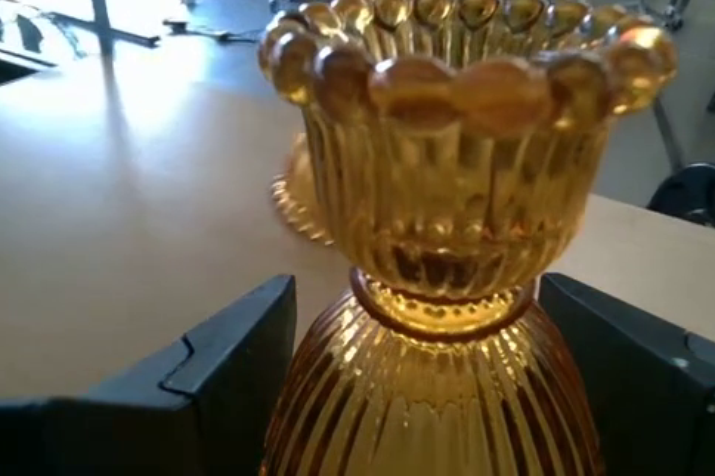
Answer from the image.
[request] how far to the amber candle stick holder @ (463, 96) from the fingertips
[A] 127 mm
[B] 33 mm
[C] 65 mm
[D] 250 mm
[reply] C
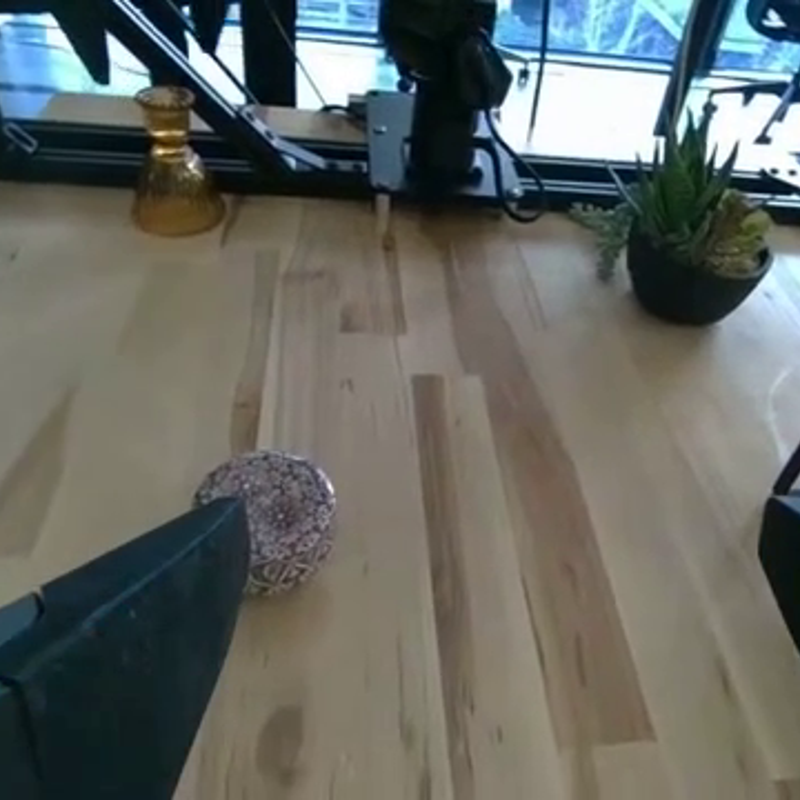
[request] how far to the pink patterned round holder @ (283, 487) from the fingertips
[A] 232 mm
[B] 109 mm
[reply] A
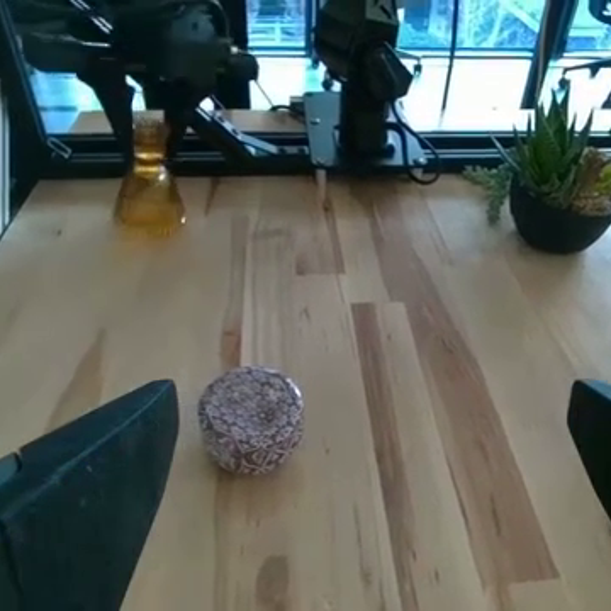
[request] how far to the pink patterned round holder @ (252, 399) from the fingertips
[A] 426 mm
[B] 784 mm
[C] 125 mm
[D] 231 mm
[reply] D
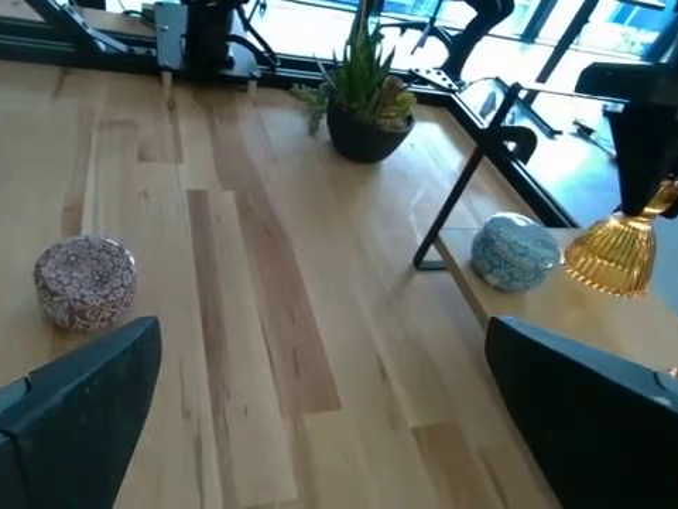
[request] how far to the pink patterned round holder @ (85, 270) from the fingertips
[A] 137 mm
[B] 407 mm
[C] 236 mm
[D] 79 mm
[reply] C
